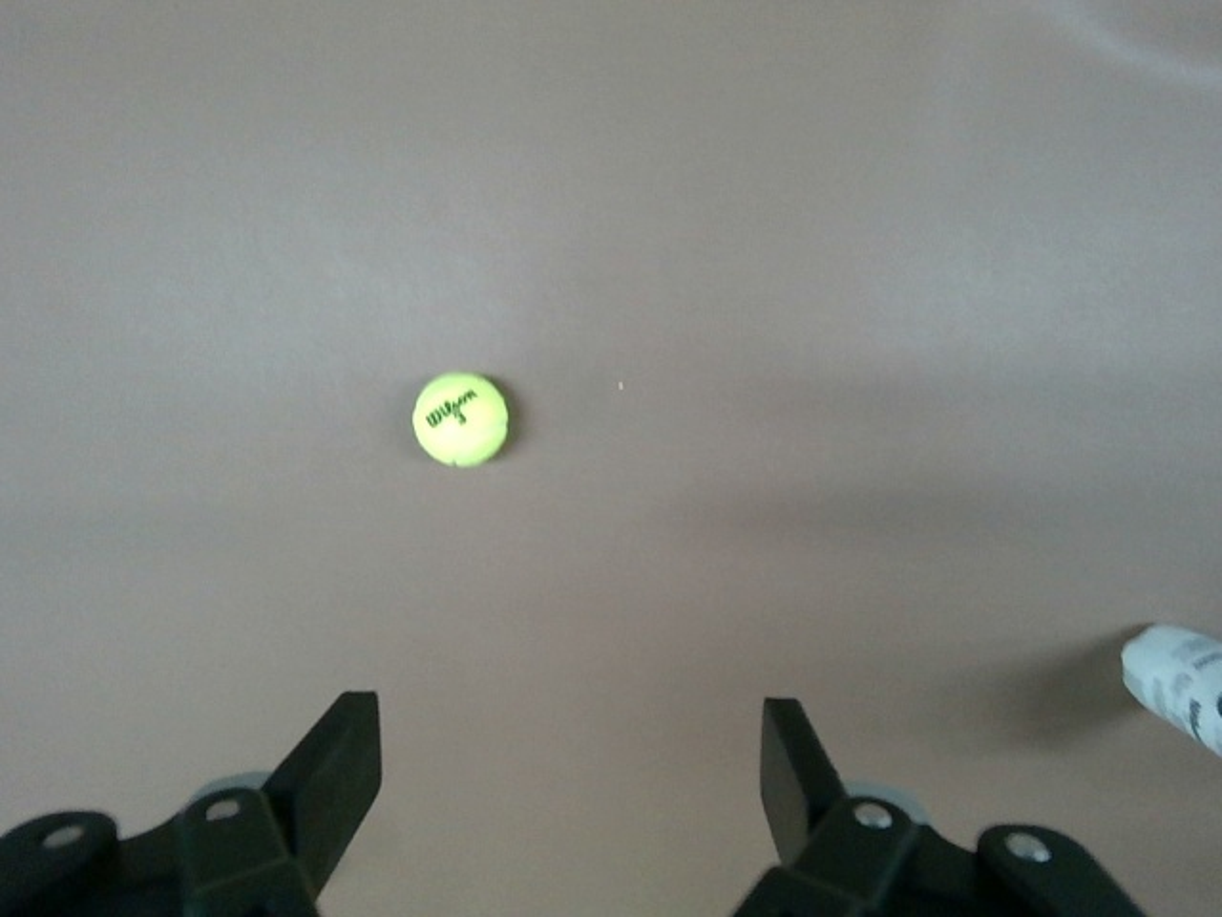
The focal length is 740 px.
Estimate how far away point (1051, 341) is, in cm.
57.9
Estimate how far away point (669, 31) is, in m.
0.539
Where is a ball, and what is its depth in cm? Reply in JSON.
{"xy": [461, 419], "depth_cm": 52.3}
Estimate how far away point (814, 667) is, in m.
0.621
